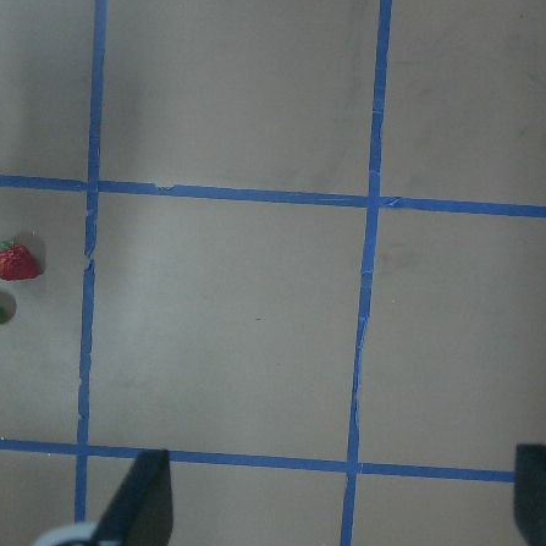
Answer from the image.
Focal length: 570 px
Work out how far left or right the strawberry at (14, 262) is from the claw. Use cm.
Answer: To line the gripper up with the strawberry at (14, 262), it needs to move 25.1 cm left.
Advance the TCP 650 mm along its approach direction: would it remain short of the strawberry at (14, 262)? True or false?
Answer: False.
